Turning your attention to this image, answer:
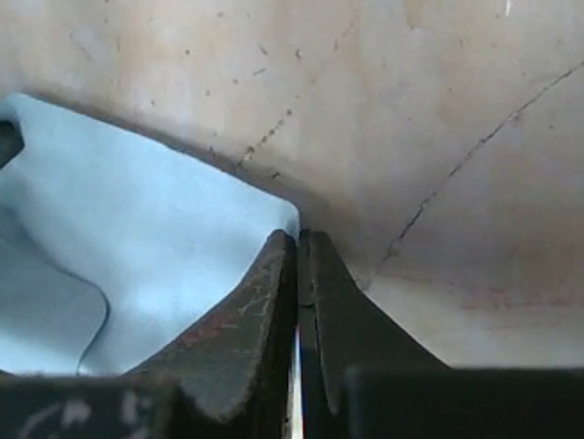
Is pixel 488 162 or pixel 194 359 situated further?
pixel 488 162

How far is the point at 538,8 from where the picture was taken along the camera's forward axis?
0.108 metres

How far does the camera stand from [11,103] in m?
0.205

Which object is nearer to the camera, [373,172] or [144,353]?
[373,172]

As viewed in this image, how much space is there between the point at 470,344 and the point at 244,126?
0.067 metres

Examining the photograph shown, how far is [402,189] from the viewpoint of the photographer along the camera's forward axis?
0.136 m

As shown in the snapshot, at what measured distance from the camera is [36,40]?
0.196 metres

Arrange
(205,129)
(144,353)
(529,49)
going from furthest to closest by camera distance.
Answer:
(144,353), (205,129), (529,49)

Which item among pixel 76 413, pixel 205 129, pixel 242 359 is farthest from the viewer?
pixel 205 129

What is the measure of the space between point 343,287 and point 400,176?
34 mm

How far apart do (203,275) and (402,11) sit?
8.5 centimetres

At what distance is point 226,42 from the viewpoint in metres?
0.152

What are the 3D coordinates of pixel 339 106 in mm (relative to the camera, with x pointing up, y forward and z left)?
(23, 139, -10)

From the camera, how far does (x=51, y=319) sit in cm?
20.3

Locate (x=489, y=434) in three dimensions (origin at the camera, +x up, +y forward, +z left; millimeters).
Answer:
(-10, 33, -9)

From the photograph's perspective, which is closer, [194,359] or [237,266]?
[194,359]

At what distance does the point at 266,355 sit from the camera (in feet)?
0.280

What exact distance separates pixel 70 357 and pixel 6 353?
22 millimetres

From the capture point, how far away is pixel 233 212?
164 mm

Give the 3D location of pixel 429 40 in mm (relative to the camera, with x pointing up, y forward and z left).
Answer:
(32, 122, -24)

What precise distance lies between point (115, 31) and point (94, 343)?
84mm

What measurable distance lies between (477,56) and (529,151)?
0.73 inches

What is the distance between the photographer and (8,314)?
0.678 feet
